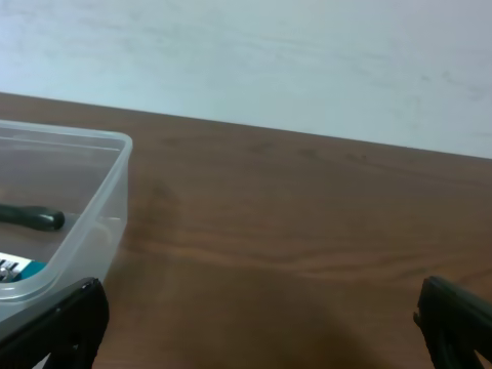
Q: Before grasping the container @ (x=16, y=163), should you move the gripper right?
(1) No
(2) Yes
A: 1
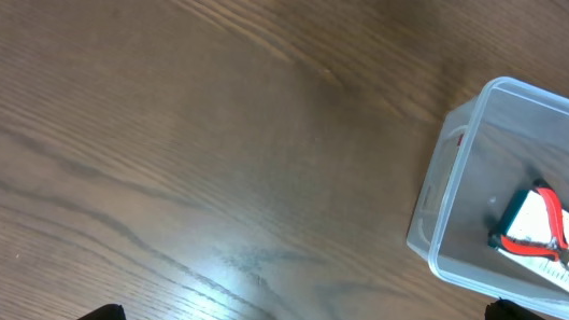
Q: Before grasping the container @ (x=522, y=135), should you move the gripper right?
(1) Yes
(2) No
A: 1
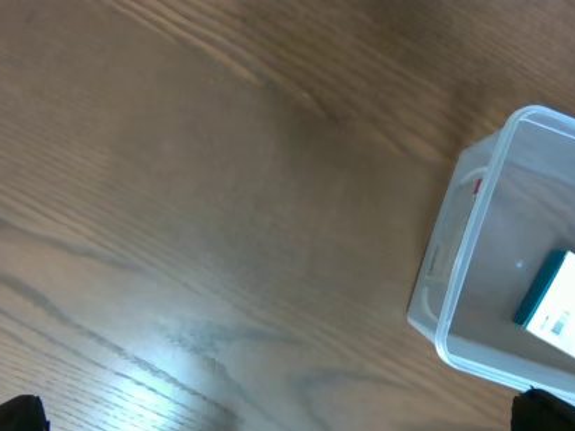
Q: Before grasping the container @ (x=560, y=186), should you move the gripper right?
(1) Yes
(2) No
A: 1
